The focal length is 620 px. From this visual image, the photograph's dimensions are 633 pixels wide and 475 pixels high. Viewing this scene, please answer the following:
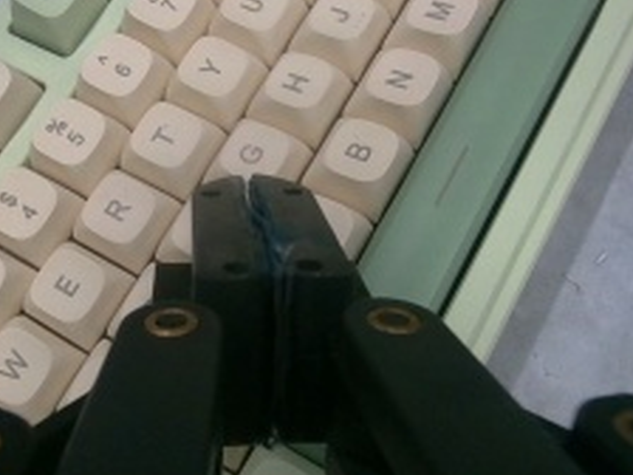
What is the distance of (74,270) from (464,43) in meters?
0.094

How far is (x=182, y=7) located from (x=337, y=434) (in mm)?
102

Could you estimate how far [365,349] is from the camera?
0.073 metres

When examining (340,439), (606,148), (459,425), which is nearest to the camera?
(459,425)

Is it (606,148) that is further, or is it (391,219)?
(606,148)

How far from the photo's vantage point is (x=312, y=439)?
0.088 meters

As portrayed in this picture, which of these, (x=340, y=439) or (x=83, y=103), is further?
(x=83, y=103)

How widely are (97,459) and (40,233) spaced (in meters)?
0.079

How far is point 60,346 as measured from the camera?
115 mm

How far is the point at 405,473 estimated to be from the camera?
63mm

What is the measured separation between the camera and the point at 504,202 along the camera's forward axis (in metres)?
0.131

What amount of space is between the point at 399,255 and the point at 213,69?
0.058 meters

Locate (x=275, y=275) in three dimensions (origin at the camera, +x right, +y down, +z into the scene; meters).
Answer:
(-0.006, 0.005, 0.086)

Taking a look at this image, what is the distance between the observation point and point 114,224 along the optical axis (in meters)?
0.122

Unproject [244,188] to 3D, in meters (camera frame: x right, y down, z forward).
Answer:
(-0.013, -0.009, 0.112)

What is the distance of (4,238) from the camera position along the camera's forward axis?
0.392ft

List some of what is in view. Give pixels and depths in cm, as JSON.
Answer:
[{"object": "keyboard", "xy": [83, 142], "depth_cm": 12.6}]

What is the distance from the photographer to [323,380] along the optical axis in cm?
8.6
